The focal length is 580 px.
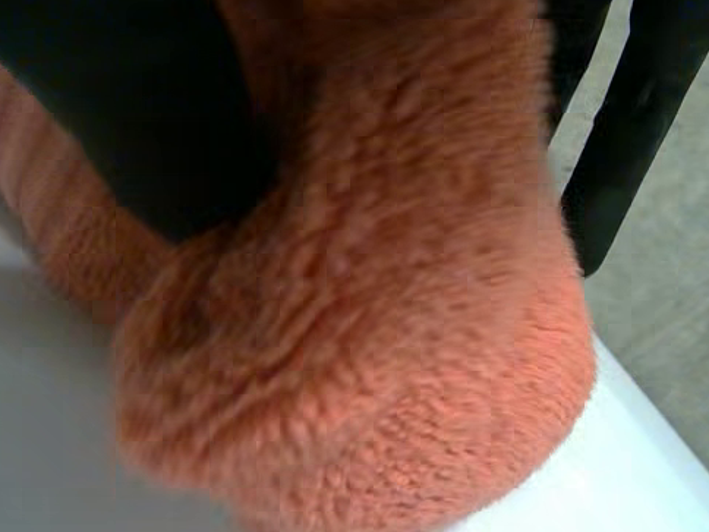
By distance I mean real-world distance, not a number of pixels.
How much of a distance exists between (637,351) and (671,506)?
284mm

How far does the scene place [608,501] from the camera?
262 mm

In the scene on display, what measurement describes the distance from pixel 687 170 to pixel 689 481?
0.326m

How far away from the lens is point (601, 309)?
0.620 metres

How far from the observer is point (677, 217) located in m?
0.588

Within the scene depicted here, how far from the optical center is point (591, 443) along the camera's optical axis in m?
0.308

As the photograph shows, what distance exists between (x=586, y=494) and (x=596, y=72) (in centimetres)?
56.0

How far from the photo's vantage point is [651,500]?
0.311m

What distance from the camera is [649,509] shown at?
30.0 cm

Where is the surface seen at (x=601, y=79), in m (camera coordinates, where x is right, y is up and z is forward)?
(0.289, 0.218, 0.658)

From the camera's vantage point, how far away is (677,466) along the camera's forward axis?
43.7cm

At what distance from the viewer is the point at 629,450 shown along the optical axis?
0.351 meters

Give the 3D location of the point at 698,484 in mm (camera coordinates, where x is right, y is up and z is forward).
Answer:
(279, -177, 446)

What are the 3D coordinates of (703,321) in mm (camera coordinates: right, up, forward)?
(353, -56, 558)

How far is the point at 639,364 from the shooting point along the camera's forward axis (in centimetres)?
58.8
